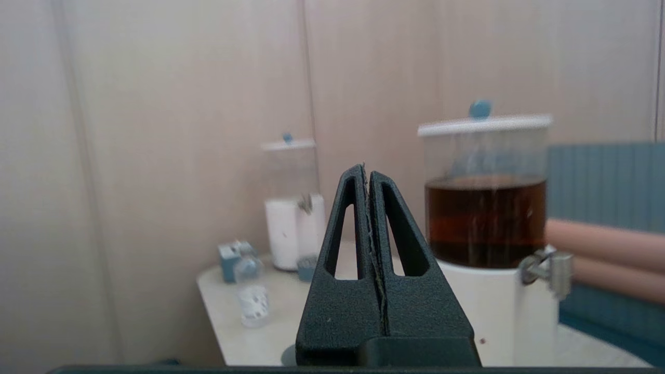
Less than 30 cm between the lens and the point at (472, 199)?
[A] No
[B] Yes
A
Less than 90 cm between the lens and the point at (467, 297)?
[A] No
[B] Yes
B
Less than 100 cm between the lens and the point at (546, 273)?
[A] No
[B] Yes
B
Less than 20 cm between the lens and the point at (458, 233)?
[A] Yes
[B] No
B
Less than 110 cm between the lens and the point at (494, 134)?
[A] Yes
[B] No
A
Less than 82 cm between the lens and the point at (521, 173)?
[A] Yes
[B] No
A
